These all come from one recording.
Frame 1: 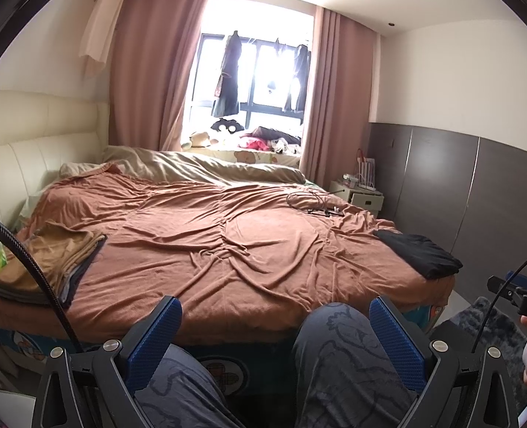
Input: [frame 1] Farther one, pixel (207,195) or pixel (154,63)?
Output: pixel (154,63)
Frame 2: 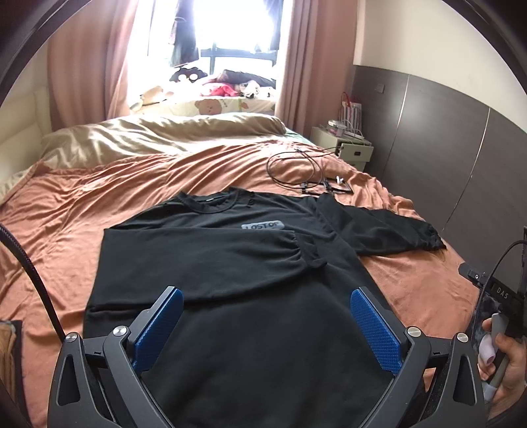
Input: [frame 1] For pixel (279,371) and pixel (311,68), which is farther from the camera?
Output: pixel (311,68)
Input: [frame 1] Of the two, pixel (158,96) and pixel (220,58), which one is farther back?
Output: pixel (220,58)
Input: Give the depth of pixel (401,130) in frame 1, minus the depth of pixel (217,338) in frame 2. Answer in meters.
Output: 1.48
